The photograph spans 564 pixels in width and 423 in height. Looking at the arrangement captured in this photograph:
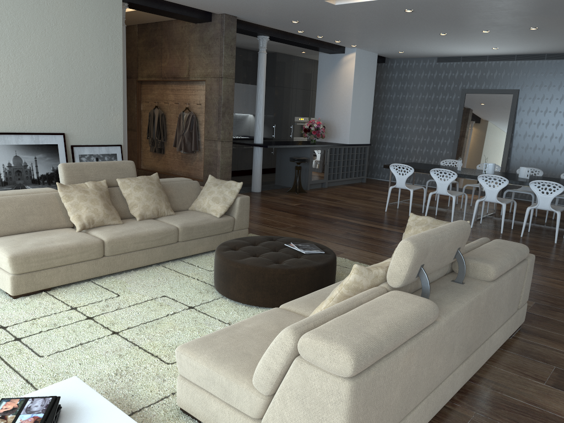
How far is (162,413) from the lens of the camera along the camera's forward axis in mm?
2423

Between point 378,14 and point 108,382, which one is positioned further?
point 378,14

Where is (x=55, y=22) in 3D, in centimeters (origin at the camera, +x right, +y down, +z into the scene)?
(-264, -220, 570)

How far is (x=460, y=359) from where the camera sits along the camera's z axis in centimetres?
264

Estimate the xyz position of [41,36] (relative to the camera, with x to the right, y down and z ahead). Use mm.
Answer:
(-2764, -2006, 5603)

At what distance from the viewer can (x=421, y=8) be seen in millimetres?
6530

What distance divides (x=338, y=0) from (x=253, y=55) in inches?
221

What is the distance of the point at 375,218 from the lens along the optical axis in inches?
298

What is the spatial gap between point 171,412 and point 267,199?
6490mm

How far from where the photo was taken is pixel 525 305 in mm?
3662

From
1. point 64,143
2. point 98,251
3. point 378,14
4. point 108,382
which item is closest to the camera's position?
point 108,382

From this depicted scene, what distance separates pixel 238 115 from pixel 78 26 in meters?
6.63

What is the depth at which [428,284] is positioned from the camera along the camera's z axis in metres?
2.47

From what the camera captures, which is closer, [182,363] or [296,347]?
[296,347]

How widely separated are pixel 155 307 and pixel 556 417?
2.69 m

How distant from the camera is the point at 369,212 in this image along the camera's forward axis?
316 inches

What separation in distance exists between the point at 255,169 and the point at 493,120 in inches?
209

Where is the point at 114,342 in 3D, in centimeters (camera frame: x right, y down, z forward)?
(-107, 84, 312)

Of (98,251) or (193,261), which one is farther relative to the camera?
(193,261)

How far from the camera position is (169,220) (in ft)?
16.3

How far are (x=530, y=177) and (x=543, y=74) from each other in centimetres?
328

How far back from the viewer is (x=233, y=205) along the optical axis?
541cm

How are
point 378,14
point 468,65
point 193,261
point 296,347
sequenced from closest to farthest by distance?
point 296,347
point 193,261
point 378,14
point 468,65
